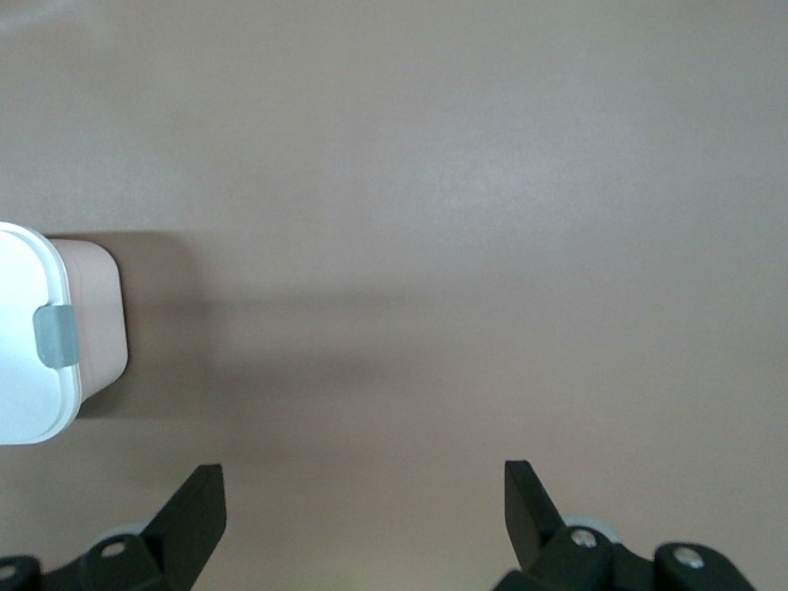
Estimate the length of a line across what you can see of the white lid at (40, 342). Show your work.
True size ~ 22.4 cm
Opposite edges: (40, 235), (40, 441)
Size in pixels = 441 - 235 = 206 px
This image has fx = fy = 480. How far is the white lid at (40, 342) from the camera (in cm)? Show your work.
Distance = focal length * true size / size in pixels = 480 * 22.4 / 206 = 52.2 cm
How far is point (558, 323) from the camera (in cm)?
60.9
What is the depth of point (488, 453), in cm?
64.0
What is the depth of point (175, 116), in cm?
60.3
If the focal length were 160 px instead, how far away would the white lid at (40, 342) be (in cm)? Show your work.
Distance = focal length * true size / size in pixels = 160 * 22.4 / 206 = 17.4 cm
